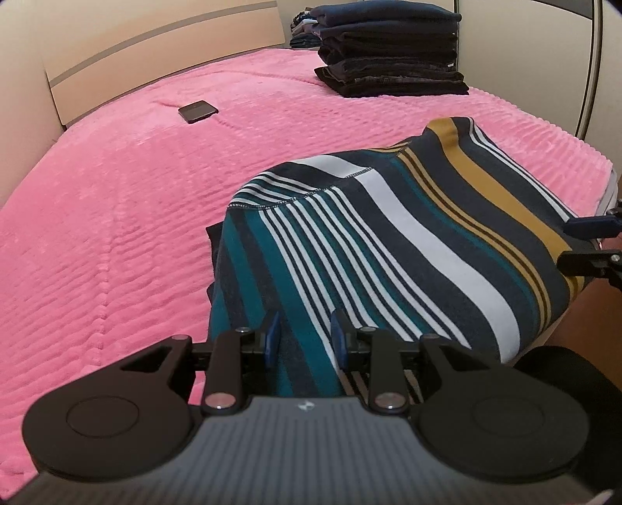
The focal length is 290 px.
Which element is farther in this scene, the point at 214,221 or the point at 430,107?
the point at 430,107

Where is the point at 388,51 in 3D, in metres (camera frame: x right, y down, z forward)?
(0.174, -0.452, 0.516)

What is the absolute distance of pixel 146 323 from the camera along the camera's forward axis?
0.706 feet

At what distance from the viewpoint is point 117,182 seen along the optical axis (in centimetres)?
41.8

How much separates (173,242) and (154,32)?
175.7 cm

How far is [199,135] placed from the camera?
0.50m

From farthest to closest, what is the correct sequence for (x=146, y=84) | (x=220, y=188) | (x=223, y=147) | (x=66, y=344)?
(x=146, y=84)
(x=223, y=147)
(x=220, y=188)
(x=66, y=344)

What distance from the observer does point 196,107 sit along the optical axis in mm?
647

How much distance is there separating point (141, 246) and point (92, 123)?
107.8 centimetres

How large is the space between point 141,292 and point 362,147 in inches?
13.07

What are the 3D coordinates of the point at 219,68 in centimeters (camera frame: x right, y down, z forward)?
(-41.3, -85.4, 109.4)

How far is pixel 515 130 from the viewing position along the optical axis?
0.43 metres

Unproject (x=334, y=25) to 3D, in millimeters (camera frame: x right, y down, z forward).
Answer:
(55, -495, 487)

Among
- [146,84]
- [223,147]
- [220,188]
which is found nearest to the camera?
[220,188]

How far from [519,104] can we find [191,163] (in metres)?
1.61

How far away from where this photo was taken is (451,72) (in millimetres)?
547

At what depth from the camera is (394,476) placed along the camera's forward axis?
0.129ft

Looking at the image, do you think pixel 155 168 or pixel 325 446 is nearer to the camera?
pixel 325 446

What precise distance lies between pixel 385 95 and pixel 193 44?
1481 mm

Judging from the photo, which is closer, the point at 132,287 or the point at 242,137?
the point at 132,287

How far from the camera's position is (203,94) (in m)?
0.75

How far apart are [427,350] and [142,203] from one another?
15.39 inches

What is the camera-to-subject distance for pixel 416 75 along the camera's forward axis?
1.787 feet
